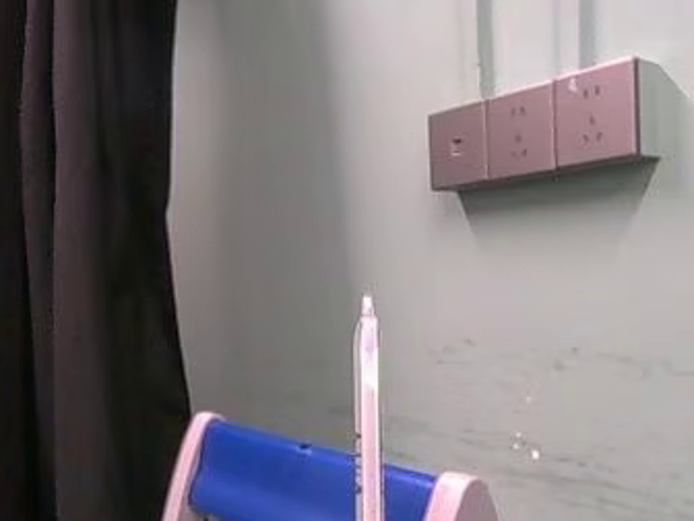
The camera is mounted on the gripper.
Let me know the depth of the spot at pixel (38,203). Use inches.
Estimated at 40.3 inches.

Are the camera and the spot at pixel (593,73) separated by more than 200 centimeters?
no

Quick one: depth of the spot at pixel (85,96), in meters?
I'd estimate 1.005 meters.

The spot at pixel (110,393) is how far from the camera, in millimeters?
About 965 millimeters.

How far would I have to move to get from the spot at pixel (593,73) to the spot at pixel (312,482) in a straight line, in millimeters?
I'd say 465 millimeters.

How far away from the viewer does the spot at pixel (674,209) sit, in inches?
Looks like 29.0 inches.

